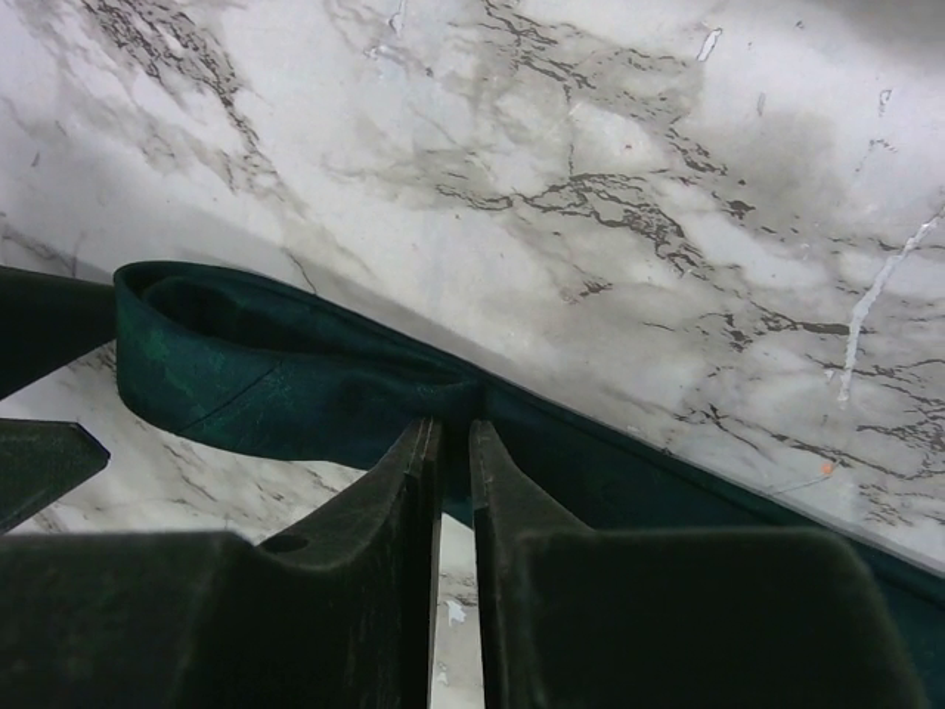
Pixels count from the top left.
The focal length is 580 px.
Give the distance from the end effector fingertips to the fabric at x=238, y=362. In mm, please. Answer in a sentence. The Euclidean distance from the gripper fingertips to the fabric at x=238, y=362 is 57 mm.
